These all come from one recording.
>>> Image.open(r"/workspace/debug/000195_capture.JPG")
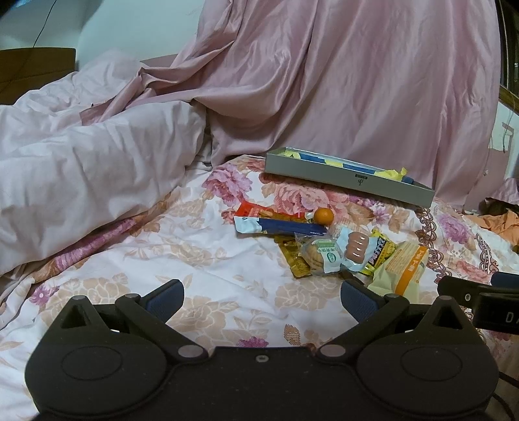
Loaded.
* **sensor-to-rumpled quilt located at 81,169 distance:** 24 cm
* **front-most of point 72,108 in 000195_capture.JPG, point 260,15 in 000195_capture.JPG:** Point 72,108 in 000195_capture.JPG
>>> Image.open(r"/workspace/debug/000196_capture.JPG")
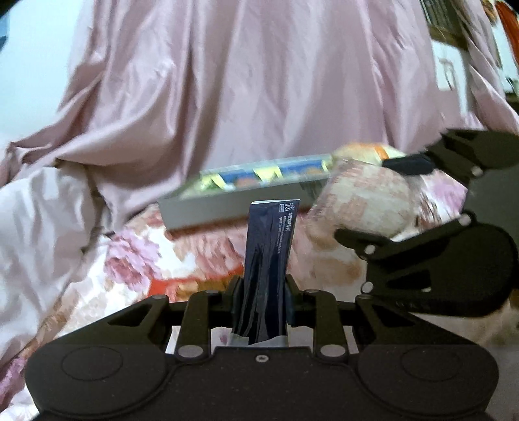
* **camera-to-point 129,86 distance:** 43 cm
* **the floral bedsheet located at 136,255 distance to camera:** 31 cm
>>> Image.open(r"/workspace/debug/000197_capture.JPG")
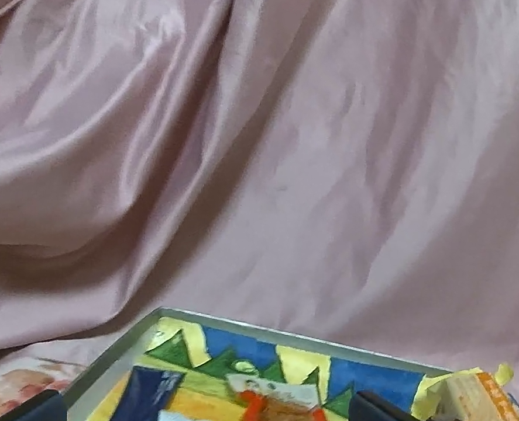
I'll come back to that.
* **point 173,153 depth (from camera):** 40 cm
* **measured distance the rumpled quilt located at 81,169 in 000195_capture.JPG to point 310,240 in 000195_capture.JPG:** 33 cm
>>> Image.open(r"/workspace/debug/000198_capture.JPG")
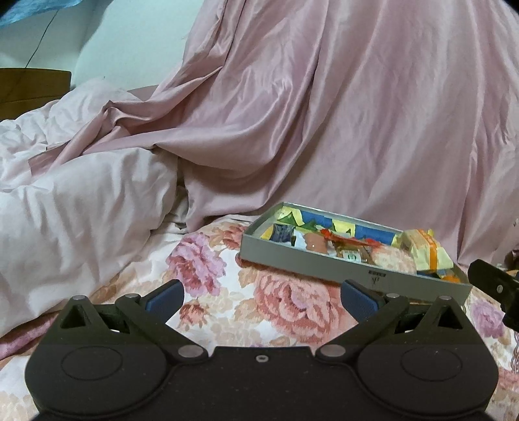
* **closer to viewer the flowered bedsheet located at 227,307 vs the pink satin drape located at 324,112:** The flowered bedsheet
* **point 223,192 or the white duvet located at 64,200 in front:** The white duvet located at 64,200
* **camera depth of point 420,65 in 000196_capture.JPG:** 51 cm
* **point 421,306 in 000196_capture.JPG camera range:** 10 cm
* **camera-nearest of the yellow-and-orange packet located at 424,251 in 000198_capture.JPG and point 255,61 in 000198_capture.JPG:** The yellow-and-orange packet located at 424,251 in 000198_capture.JPG
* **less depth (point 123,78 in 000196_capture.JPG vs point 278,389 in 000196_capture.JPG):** Point 278,389 in 000196_capture.JPG
